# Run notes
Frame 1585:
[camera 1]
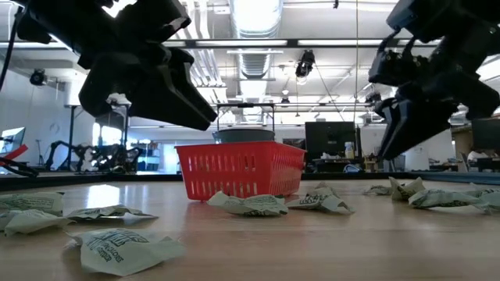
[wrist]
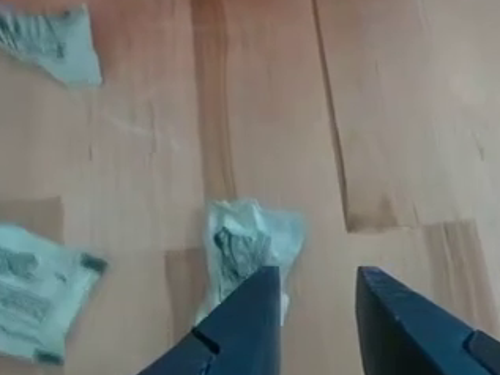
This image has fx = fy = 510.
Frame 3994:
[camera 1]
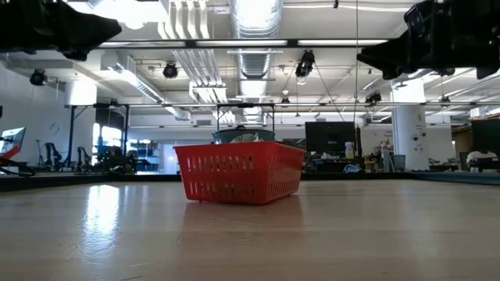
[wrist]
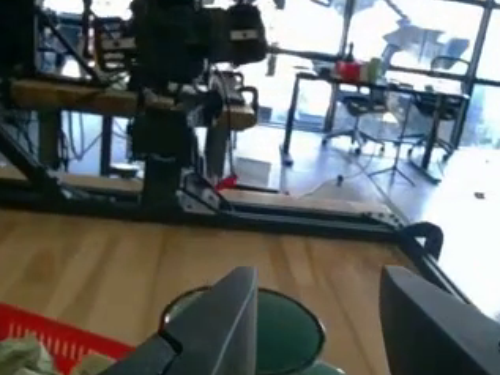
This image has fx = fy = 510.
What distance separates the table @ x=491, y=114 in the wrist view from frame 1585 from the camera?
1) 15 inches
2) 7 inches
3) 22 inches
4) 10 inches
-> 2
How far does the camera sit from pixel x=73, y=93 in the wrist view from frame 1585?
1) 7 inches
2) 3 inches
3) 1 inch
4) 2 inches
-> 1
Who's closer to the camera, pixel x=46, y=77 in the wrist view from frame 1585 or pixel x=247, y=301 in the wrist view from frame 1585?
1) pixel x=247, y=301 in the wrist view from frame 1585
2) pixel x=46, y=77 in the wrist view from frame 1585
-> 1
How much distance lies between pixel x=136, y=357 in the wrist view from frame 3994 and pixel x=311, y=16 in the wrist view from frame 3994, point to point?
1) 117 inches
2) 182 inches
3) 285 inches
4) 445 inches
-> 2
